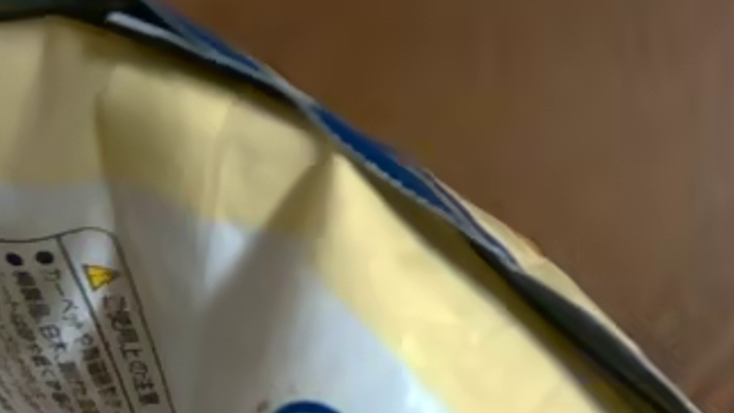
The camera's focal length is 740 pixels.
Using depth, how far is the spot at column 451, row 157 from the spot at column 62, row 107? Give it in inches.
4.1 in

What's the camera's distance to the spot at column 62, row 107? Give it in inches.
3.6 in

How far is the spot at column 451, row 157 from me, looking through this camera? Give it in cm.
17.9 cm

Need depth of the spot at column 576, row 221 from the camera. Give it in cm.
17.6 cm

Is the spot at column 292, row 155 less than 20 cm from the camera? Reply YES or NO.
YES

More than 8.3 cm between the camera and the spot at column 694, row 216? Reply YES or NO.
YES

